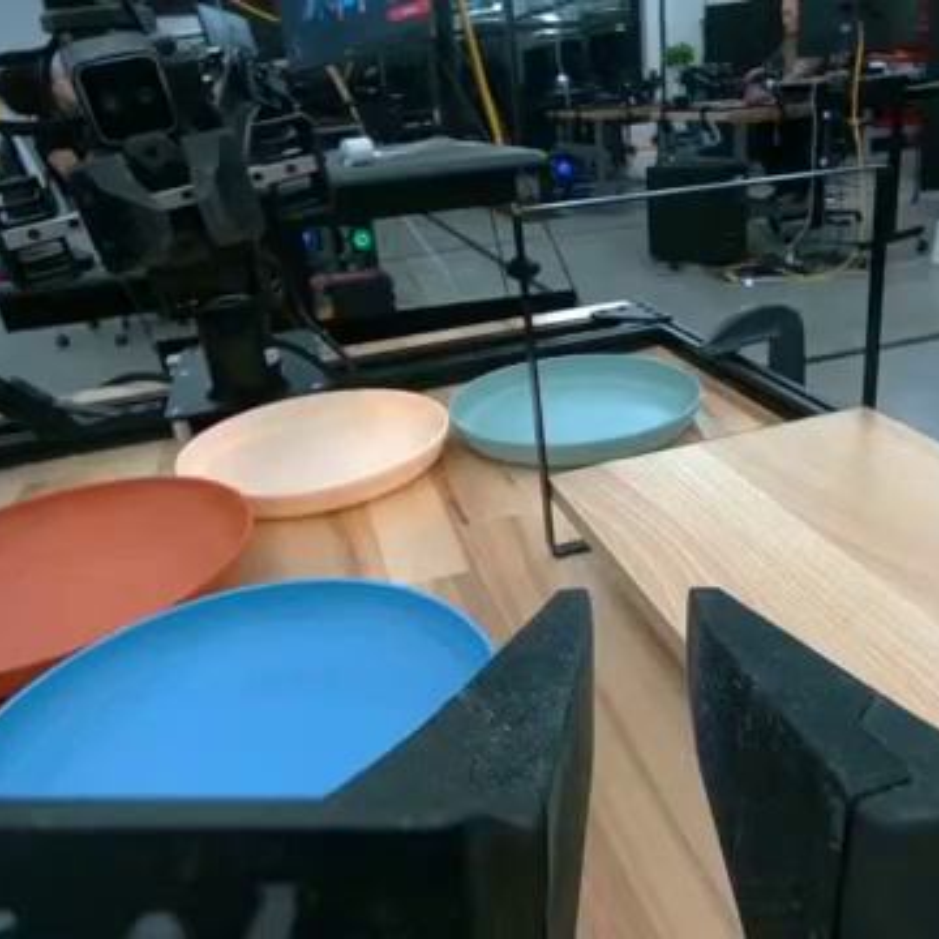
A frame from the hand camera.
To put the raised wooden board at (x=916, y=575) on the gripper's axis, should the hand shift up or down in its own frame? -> Down.
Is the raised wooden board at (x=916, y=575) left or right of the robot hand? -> Right.
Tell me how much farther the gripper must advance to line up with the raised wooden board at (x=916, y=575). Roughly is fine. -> About 0.22 m.
